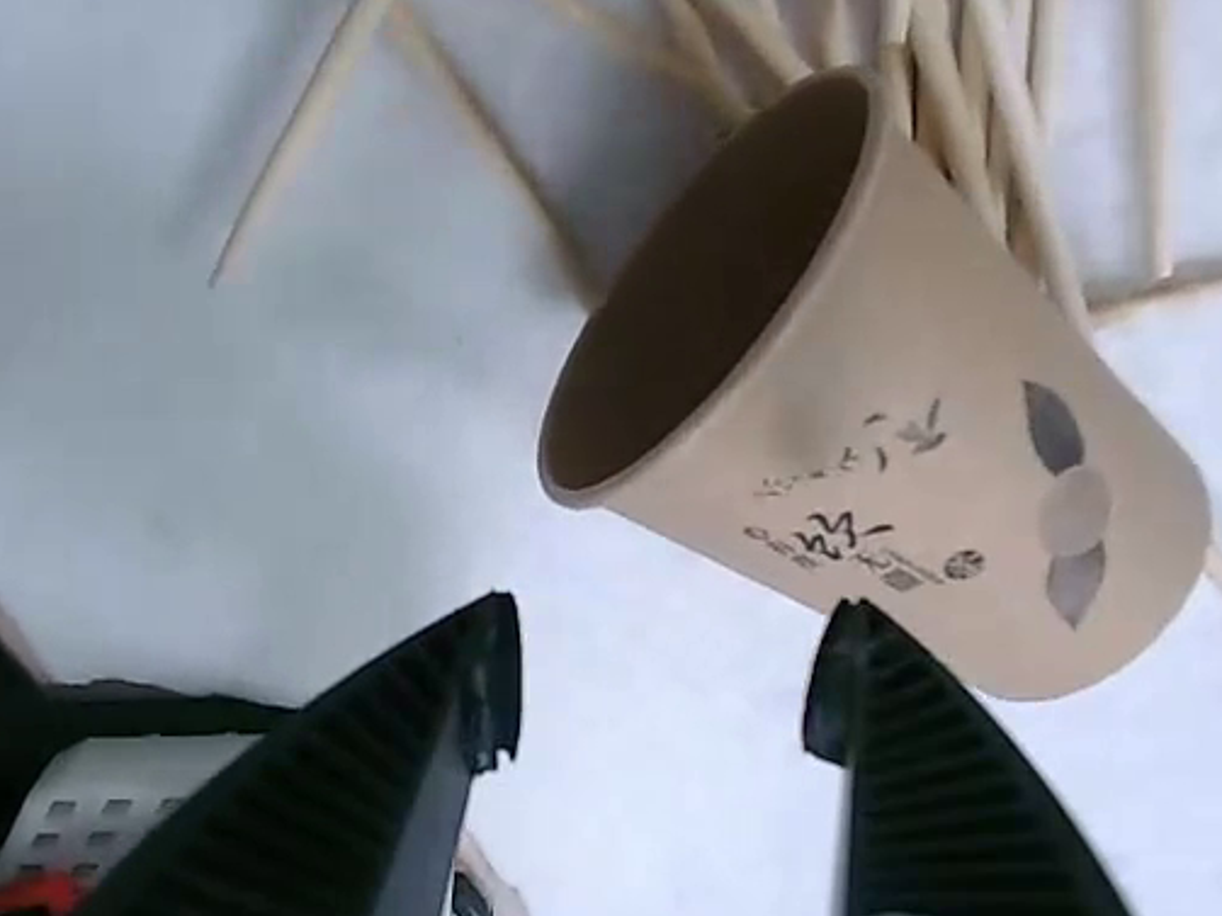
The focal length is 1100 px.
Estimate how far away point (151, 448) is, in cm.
21.1
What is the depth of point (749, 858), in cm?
25.0
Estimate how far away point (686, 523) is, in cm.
14.5
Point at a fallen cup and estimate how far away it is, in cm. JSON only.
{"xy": [885, 402], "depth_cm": 13.4}
